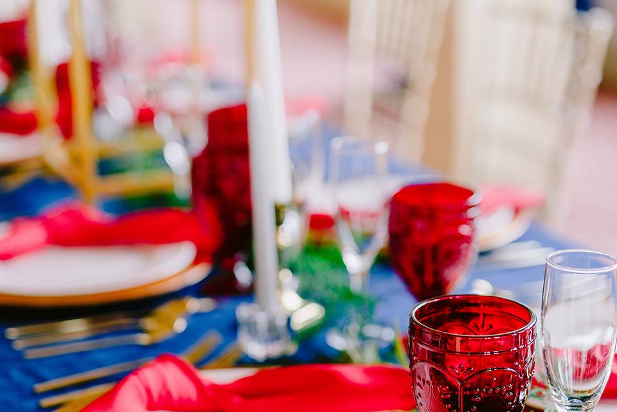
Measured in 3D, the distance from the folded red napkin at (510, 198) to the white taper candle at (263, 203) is 424 millimetres.
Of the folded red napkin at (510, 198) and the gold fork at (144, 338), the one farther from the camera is the folded red napkin.
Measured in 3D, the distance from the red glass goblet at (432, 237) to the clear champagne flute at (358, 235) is 87 millimetres.
